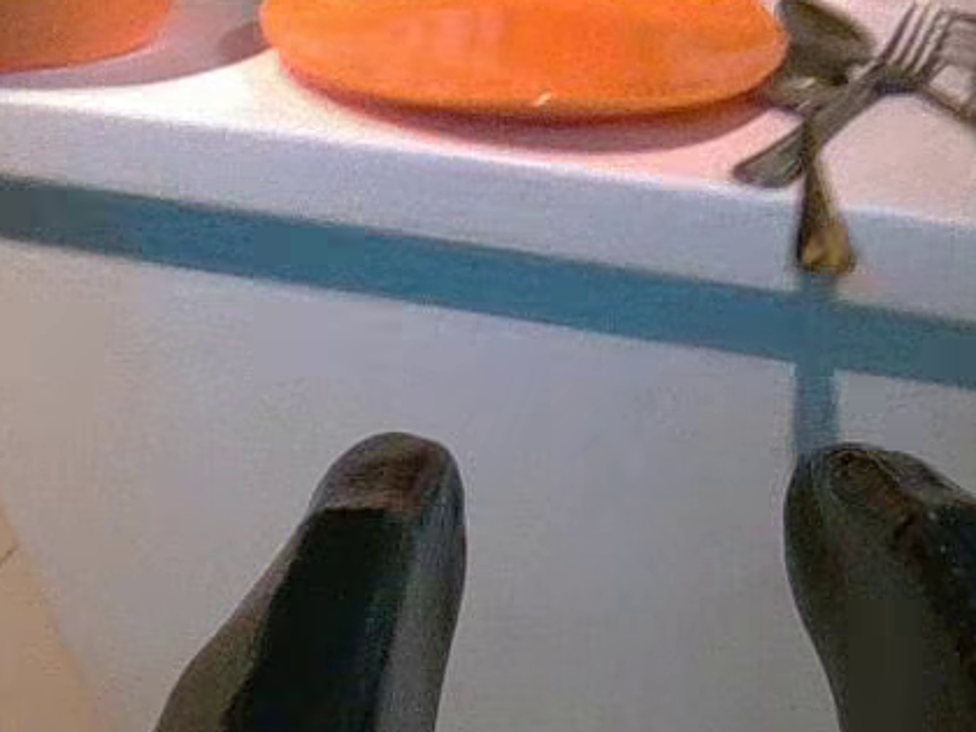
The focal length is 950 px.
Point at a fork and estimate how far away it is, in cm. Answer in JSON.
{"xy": [909, 59], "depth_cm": 40.1}
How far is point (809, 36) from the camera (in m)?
0.42
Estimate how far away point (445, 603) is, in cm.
8.9
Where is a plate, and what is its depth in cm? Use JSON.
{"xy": [424, 31], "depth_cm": 41.1}
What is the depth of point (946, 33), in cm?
41.6
